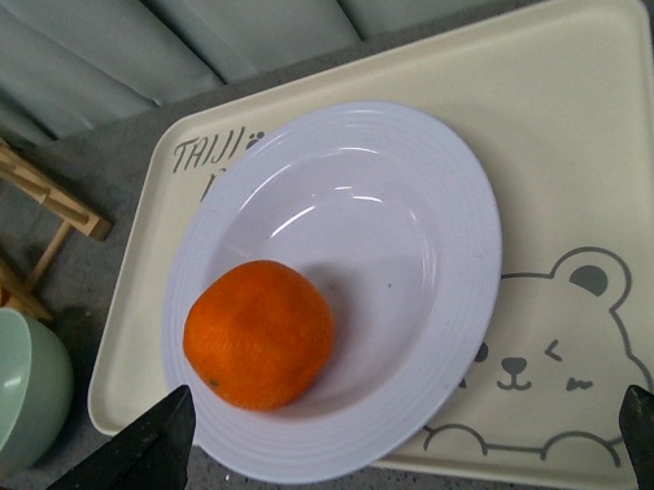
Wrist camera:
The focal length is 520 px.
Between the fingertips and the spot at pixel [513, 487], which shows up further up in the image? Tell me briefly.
In the image, the fingertips appear further up.
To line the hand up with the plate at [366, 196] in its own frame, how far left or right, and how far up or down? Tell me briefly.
The gripper should go 0.1cm to the left and 4.7cm down.
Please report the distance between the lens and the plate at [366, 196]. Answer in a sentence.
As far as I can tell, the plate at [366, 196] is 32.9cm from the camera.
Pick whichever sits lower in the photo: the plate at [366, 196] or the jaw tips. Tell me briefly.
In the photo, the jaw tips appear lower than the plate at [366, 196].
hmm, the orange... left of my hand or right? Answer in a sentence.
To reach the orange, the hand has to go left.
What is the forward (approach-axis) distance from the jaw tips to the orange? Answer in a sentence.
In the pointing direction, the distance still to close between the jaws and the orange is 12.5cm.
